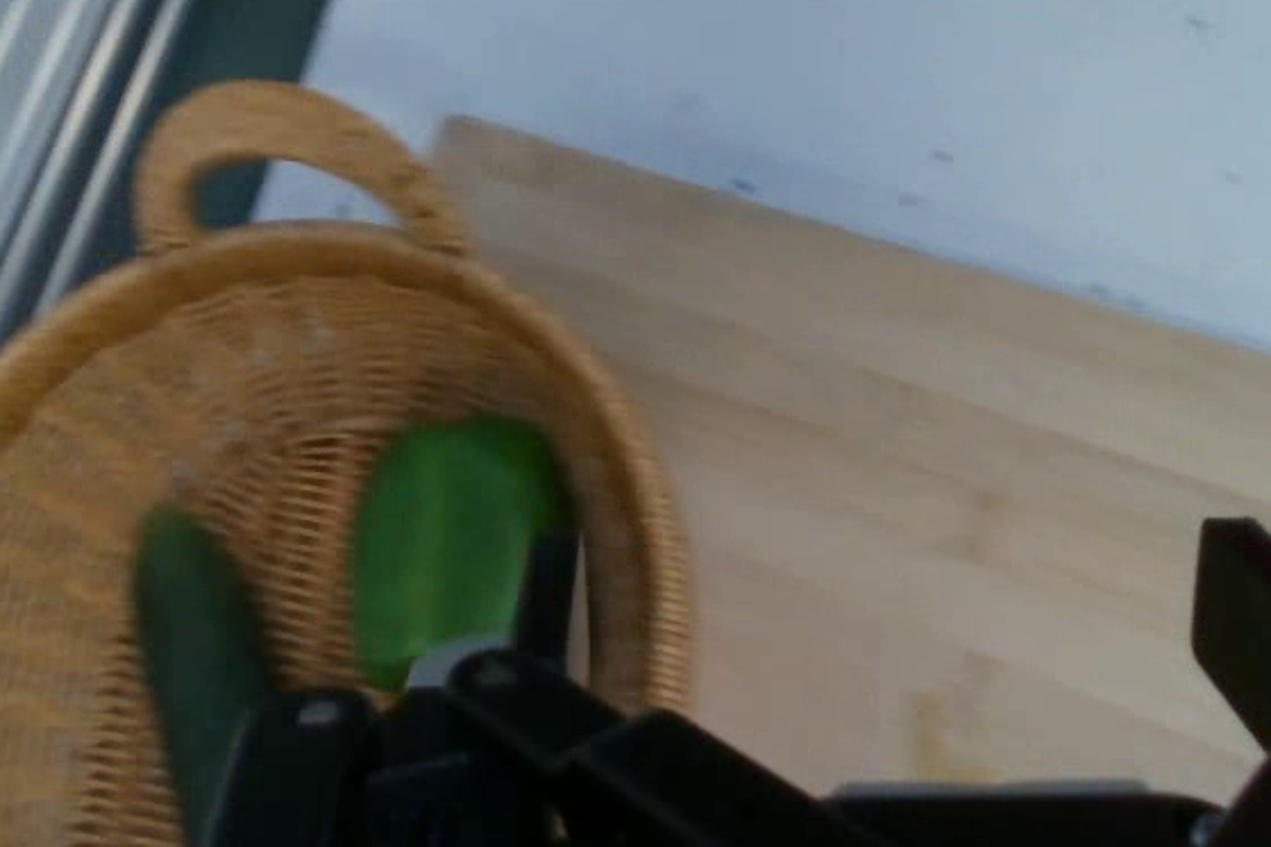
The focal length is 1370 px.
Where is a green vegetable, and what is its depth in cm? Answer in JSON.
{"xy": [448, 532], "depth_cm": 38.6}
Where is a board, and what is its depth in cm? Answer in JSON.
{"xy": [924, 464], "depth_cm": 43.0}
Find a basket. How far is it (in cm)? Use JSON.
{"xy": [579, 400], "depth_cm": 41.0}
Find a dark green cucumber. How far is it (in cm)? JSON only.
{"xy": [196, 661], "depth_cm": 42.5}
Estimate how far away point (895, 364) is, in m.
0.444
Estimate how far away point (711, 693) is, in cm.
42.2
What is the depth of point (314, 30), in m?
0.837
